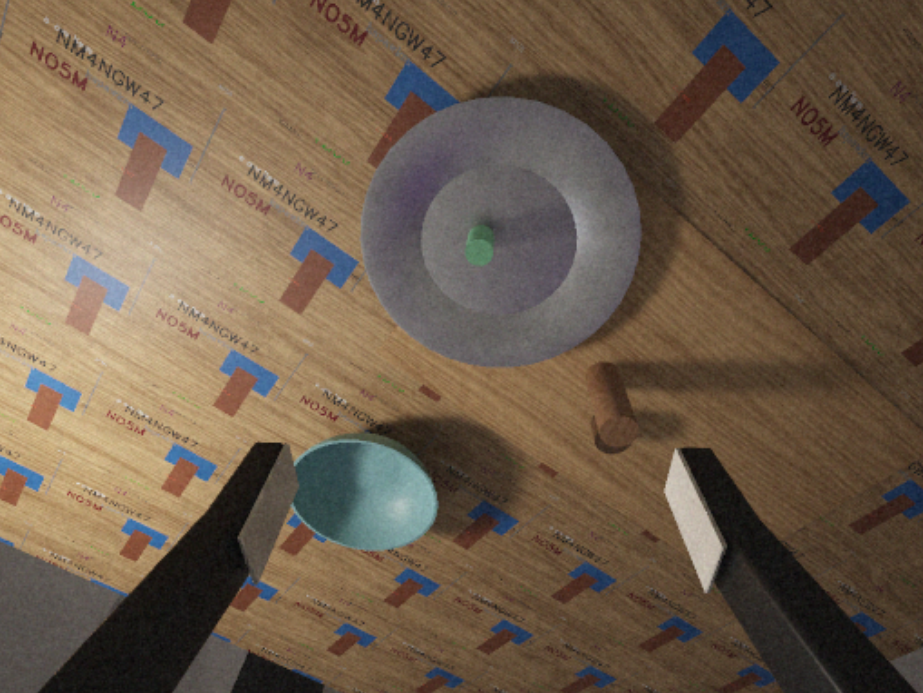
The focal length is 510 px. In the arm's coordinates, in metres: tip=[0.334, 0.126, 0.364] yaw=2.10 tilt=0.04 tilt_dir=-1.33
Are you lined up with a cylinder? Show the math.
Cylinder: pixel (479, 245)
Spot straight below the gripper: (499, 184)
Gap right in the picture ≈ -0.014 m
Gap up in the picture ≈ -0.038 m
Picture right, in the arm's axes = (cos(yaw), sin(yaw)) = (cos(2.10), sin(2.10)) = (-0.505, 0.863)
Picture up, in the arm's axes = (-sin(yaw), cos(yaw)) = (-0.863, -0.505)
Move = gap right × picture right + gap up × picture up = -0.014 × (-0.505, 0.863) + (-0.038) × (-0.863, -0.505) = (0.040, 0.007) m
Target = tip + move = (0.334, 0.126) + (0.040, 0.007) = (0.374, 0.133) m
Distance to move = √(0.040² + 0.007²) = 0.041 m
Lined up (within 0.02 m)? 0.041 ≥ 0.02, so no
